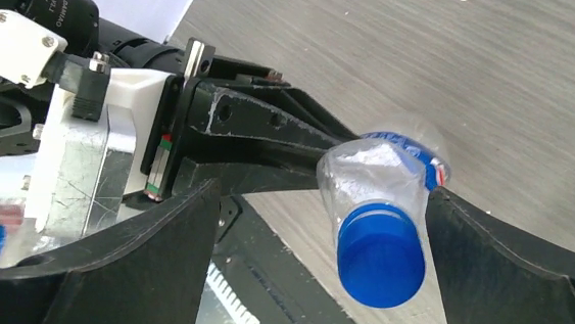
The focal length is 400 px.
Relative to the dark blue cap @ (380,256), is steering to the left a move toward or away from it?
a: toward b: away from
b: away from
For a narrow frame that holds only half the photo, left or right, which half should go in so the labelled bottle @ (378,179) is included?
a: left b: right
b: right
